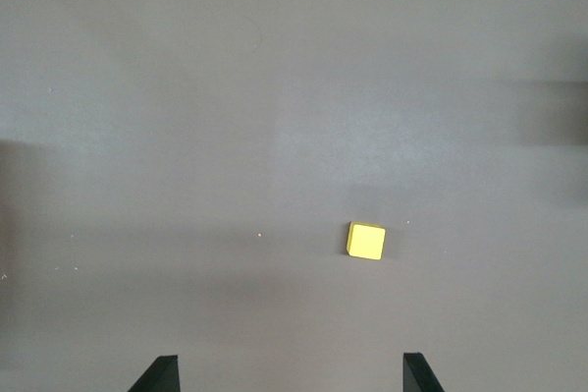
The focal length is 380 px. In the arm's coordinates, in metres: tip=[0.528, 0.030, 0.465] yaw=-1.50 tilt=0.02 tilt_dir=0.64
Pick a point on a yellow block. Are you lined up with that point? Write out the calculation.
Yellow block: pixel (365, 243)
Going straight down, the gripper lands at: (310, 230)
Error right in the image ≈ 0.085 m
Error up in the image ≈ -0.015 m
Image right, in the arm's axes = (cos(yaw), sin(yaw)) = (cos(-1.50), sin(-1.50)) = (0.071, -0.997)
Image up, in the arm's axes = (-sin(yaw), cos(yaw)) = (0.997, 0.071)
Move = error right × image right + error up × image up = 0.085 × (0.071, -0.997) + (-0.015) × (0.997, 0.071) = (-0.009, -0.086) m
Goal = tip + move = (0.528, 0.030) + (-0.009, -0.086) = (0.519, -0.056) m
Distance to move = √((-0.009)² + (-0.086)²) = 0.086 m
Lined up (within 0.02 m)? 0.086 ≥ 0.02, so no
